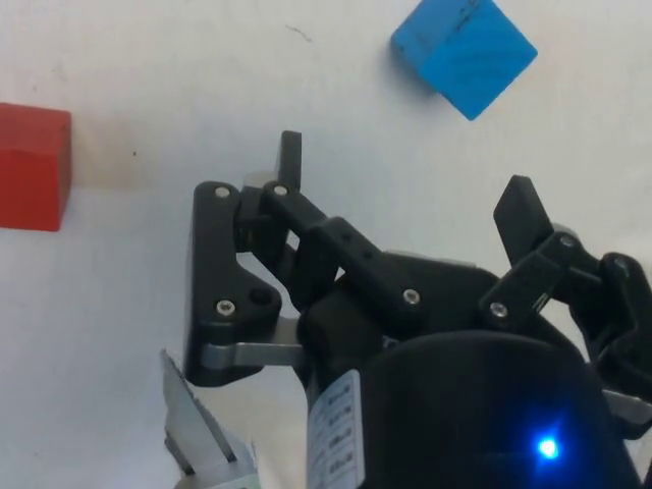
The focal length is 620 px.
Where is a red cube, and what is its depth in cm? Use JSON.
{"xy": [35, 134], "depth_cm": 32.3}
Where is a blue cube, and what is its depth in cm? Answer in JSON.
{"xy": [463, 46], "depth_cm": 31.6}
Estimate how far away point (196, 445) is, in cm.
54.2
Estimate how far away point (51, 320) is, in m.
0.434
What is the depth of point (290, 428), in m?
0.547
